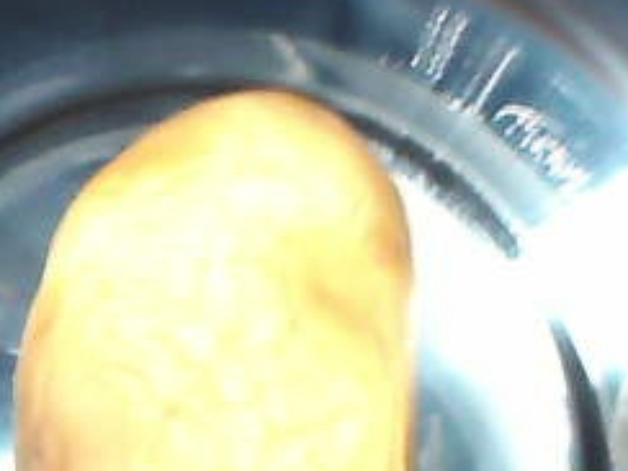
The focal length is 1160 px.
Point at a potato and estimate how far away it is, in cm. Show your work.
Position in the image: (217, 371)
Edge pixels: (18, 426), (411, 453)
Size in the image = √((411 - 18)² + (453 - 426)²) = 394 px
Physical size ≈ 4.6 cm
Depth = focal length · physical size / size in the image = 1160 · 4.6 / 394 = 13.5 cm
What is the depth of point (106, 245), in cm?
13.7
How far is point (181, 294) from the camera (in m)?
0.132
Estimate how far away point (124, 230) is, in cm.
13.8
